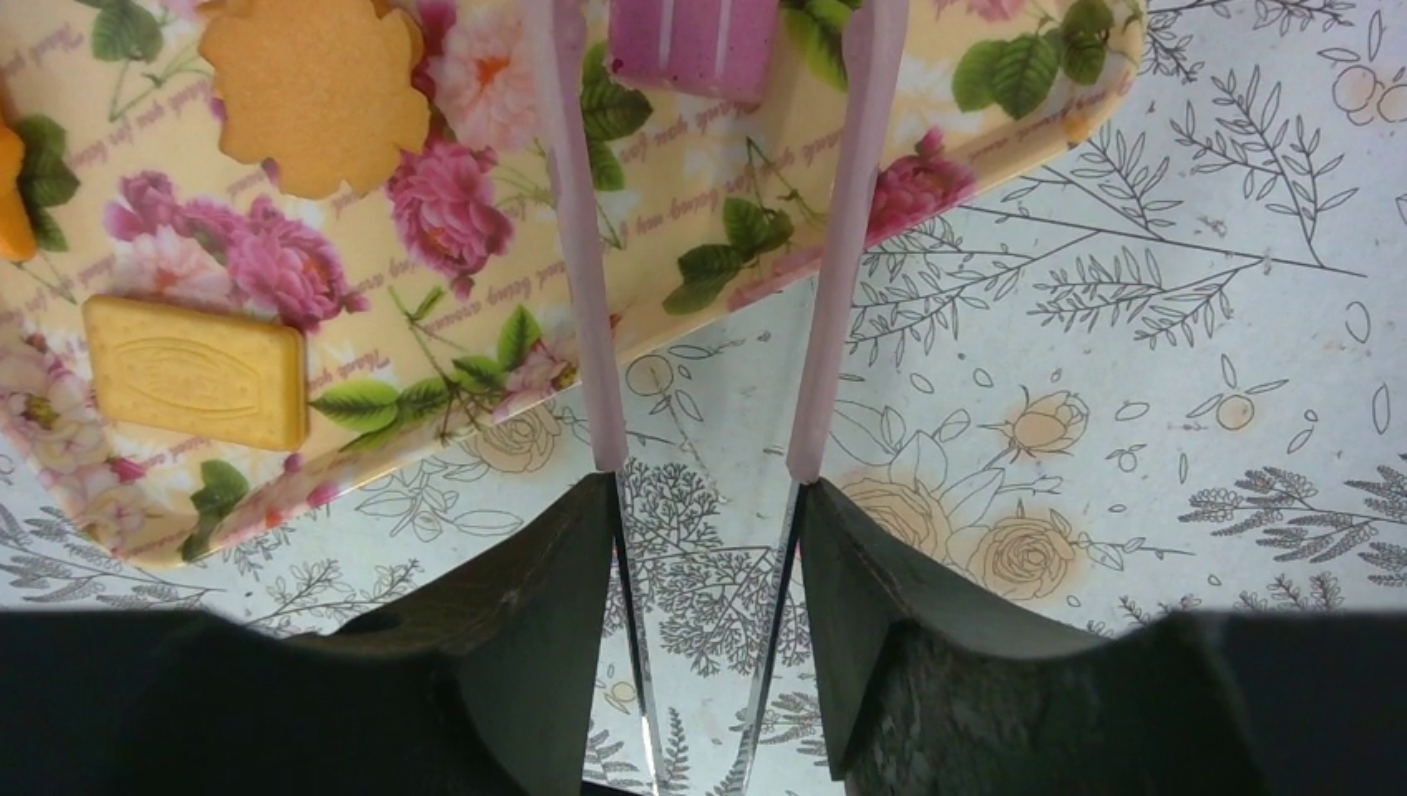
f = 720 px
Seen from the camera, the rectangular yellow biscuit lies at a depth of 18.8 centimeters.
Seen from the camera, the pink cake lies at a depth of 13.8 centimeters.
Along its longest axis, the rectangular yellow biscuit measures 5.7 centimeters.
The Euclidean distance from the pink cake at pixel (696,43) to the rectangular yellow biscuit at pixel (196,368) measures 15.4 centimeters.
